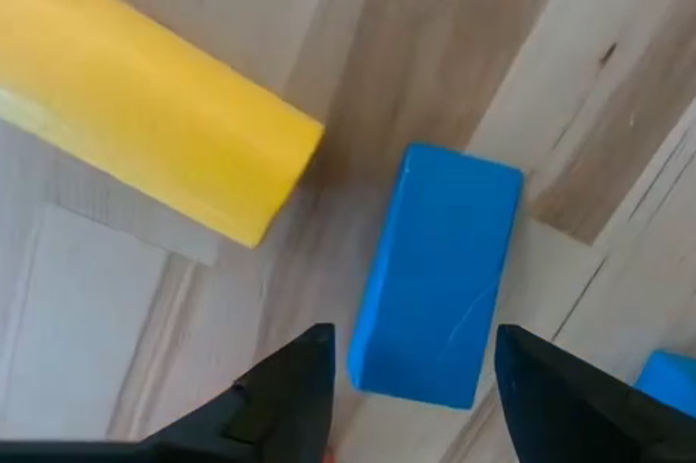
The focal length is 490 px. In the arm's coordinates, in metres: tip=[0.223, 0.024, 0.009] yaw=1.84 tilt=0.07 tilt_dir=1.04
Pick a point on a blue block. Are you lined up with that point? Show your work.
Blue block: at (417, 347)
Where the gripper would land: (422, 342)
Error right in the picture ≈ -0.001 m
Error up in the picture ≈ -0.001 m
Picture right, in the arm's axes = (cos(yaw), sin(yaw)) = (cos(1.84), sin(1.84)) = (-0.266, 0.964)
Picture up, in the arm's axes = (-sin(yaw), cos(yaw)) = (-0.964, -0.266)
Move = error right * picture right + error up * picture up = -0.001 * (-0.266, 0.964) + (-0.001) * (-0.964, -0.266) = (0.001, -0.001) m
Goal = tip + move = (0.223, 0.024) + (0.001, -0.001) = (0.224, 0.023) m
Distance to move = sqrt(0.001^2 + (-0.001)^2) = 0.001 m
Lined up (within 0.02 m)? 0.001 < 0.02, so yes
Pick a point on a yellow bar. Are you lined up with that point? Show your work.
Yellow bar: at (55, 56)
Where the gripper would land: (422, 342)
Error right in the picture ≈ -0.065 m
Error up in the picture ≈ 0.061 m
Picture right, in the arm's axes = (cos(yaw), sin(yaw)) = (cos(1.84), sin(1.84)) = (-0.266, 0.964)
Picture up, in the arm's axes = (-sin(yaw), cos(yaw)) = (-0.964, -0.266)
Move = error right * picture right + error up * picture up = -0.065 * (-0.266, 0.964) + 0.061 * (-0.964, -0.266) = (-0.042, -0.079) m
Goal = tip + move = (0.223, 0.024) + (-0.042, -0.079) = (0.181, -0.055) m
Distance to move = sqrt((-0.042)^2 + (-0.079)^2) = 0.089 m
Lined up (within 0.02 m)? 0.089 >= 0.02, so no
